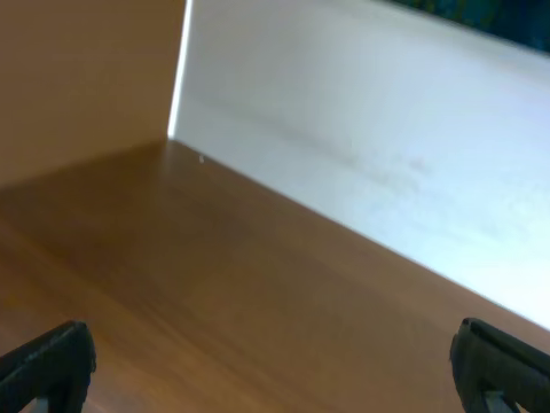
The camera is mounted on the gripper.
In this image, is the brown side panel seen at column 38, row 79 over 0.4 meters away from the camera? Yes
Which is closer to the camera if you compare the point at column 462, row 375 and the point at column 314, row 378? point at column 462, row 375
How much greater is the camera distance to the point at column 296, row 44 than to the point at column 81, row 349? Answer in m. 0.575
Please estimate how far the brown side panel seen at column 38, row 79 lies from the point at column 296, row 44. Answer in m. 0.413
